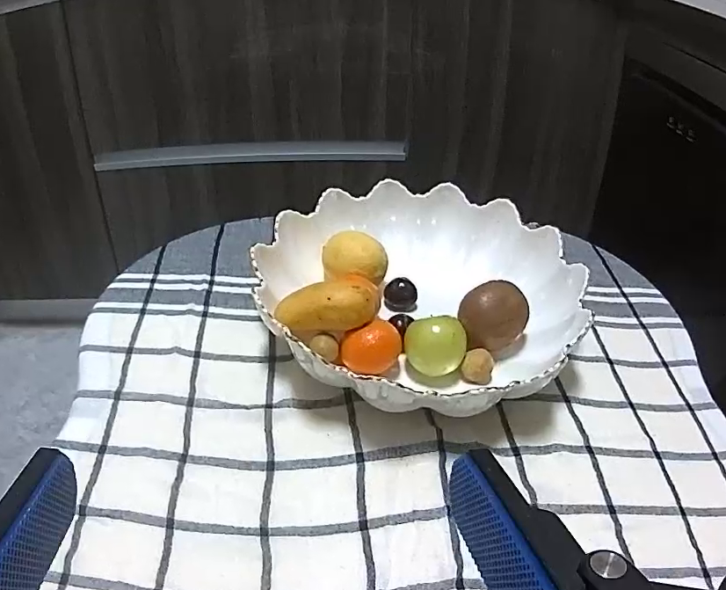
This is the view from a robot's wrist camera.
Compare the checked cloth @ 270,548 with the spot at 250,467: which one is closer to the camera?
checked cloth @ 270,548

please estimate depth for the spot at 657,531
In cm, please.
31.3

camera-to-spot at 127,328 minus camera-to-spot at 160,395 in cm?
6.0

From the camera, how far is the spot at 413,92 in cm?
89.5

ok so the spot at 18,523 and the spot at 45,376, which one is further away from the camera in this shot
spot at 45,376

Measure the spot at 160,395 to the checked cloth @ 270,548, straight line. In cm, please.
15.7

